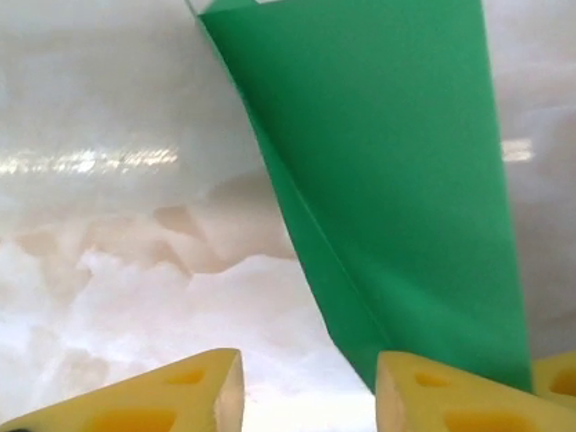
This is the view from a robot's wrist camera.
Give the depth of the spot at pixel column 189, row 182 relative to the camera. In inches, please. 5.9 in
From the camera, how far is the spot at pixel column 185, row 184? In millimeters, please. 151 mm
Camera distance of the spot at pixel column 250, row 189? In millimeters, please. 153 mm
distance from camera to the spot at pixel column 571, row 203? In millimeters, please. 165 mm
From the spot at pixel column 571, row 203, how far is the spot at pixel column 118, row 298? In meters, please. 0.138 m
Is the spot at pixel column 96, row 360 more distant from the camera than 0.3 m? no
